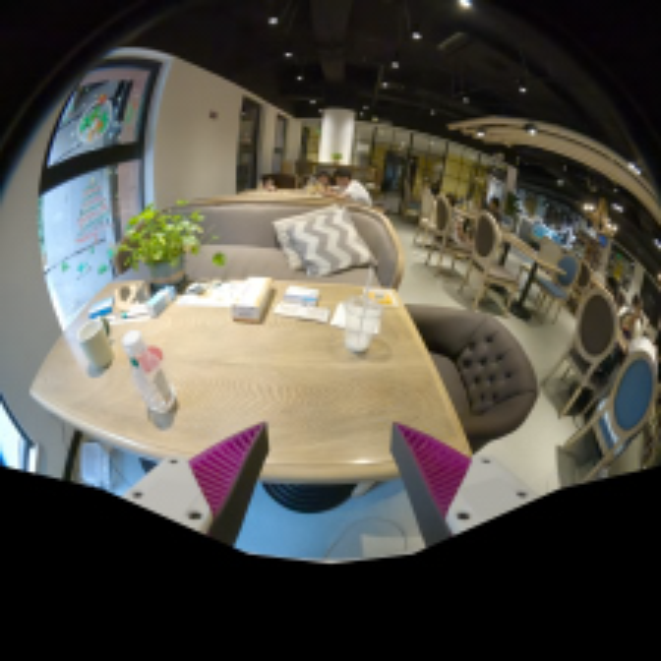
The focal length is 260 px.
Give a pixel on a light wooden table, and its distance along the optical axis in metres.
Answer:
(281, 385), 0.492 metres

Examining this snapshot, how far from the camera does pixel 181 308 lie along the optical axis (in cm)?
66.2

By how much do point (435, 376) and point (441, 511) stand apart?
52.7 cm

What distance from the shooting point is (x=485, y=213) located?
191.6 centimetres

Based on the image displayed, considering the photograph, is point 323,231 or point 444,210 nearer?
point 323,231

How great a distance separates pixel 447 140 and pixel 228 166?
199.48 inches

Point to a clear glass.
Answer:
(361, 326)

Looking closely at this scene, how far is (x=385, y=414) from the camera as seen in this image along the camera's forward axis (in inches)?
18.01

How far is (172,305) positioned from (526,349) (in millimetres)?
2675

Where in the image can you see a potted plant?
(154, 243)

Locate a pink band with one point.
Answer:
[151,355]

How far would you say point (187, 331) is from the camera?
581 mm

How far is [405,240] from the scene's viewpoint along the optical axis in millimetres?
4157

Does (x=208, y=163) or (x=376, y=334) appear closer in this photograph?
(x=376, y=334)

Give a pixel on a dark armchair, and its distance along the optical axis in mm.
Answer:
(488, 370), 813 mm

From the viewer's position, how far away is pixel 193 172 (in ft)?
6.499

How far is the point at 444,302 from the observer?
2447mm

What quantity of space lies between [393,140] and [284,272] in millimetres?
5669

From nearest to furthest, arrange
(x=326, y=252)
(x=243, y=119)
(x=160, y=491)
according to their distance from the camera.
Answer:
(x=160, y=491) < (x=326, y=252) < (x=243, y=119)

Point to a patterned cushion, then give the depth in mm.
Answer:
[320,243], 1382 mm

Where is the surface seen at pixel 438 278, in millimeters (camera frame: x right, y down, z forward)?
(1306, -620, 2922)

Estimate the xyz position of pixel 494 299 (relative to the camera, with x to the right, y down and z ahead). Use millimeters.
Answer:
(2010, -372, 2707)

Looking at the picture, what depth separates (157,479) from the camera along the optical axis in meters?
0.074
